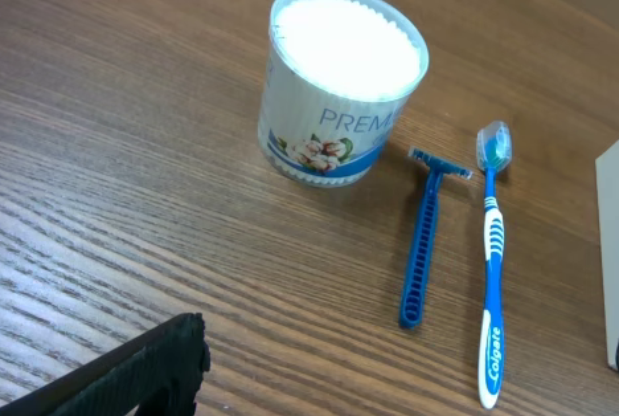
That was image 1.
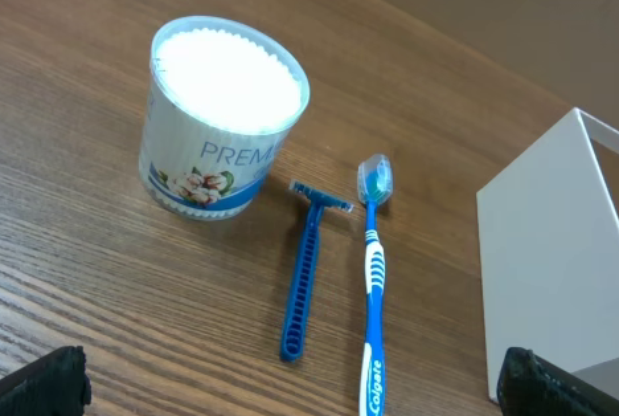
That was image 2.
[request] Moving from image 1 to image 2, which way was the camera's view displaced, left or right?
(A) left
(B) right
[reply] B
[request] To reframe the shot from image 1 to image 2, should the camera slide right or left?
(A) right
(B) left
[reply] A
